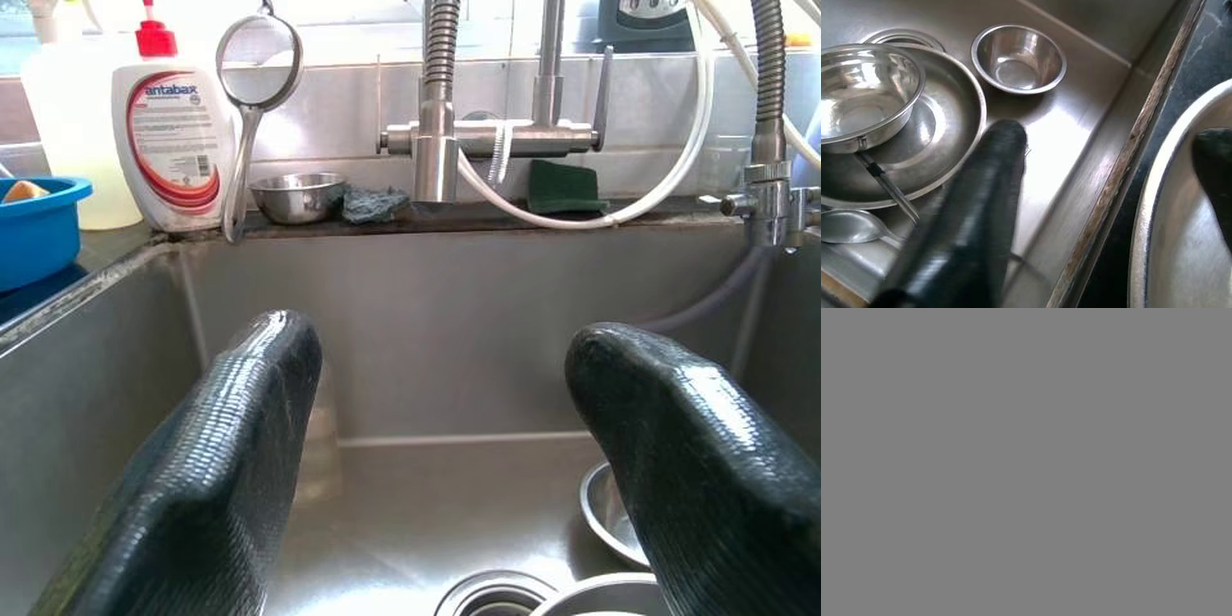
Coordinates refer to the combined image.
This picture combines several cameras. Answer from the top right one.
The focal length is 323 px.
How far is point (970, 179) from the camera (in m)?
0.07
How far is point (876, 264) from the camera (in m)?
0.27
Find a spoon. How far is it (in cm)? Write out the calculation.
Pixel: (836, 226)
Opposite edges: (853, 243), (855, 210)
Span in the image = √((855 - 853)² + (243 - 210)²) = 33 px
Physical span ≈ 2.8 cm
Distance from the camera = focal length · physical span / span in the image = 323 · 2.8 / 33 = 27.4 cm
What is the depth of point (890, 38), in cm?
41.0
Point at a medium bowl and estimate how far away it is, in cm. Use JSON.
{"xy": [857, 96], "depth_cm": 33.8}
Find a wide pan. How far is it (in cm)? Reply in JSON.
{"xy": [945, 136], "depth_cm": 34.2}
